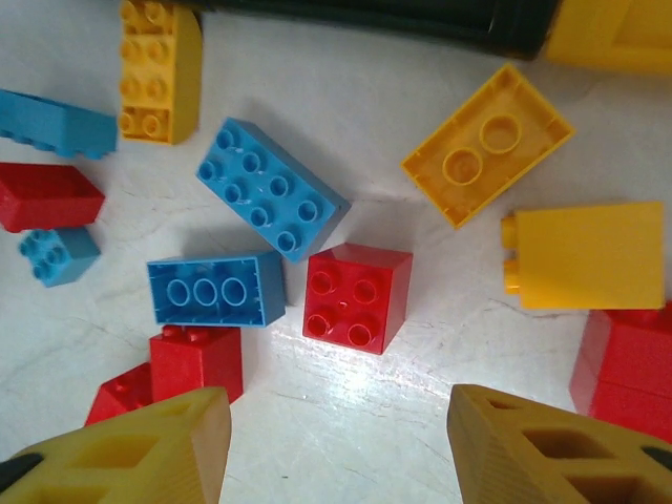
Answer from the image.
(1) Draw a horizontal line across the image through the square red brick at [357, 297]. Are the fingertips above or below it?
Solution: below
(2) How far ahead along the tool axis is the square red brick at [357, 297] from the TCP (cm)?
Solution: 5.5
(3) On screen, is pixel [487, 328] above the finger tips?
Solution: yes
